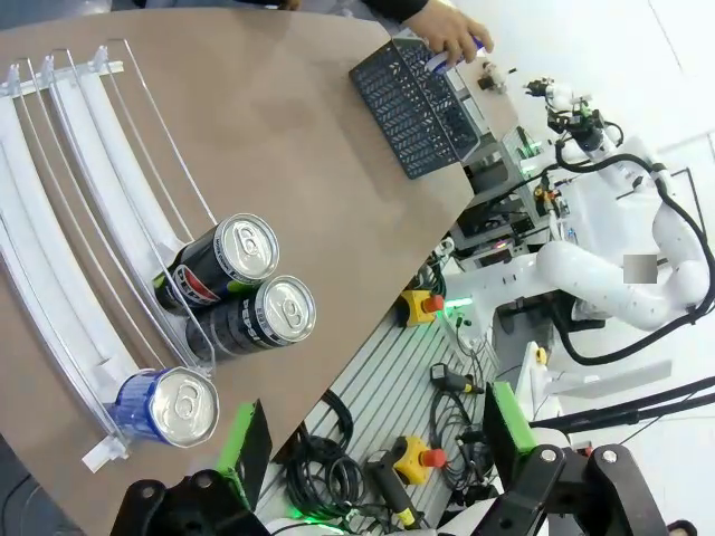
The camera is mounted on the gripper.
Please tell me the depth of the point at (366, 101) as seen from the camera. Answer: Approx. 80.6 cm.
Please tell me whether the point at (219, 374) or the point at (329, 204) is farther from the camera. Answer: The point at (329, 204).
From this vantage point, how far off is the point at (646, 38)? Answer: Approx. 286.3 cm.
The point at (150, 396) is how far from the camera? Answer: Approx. 22.0 cm.
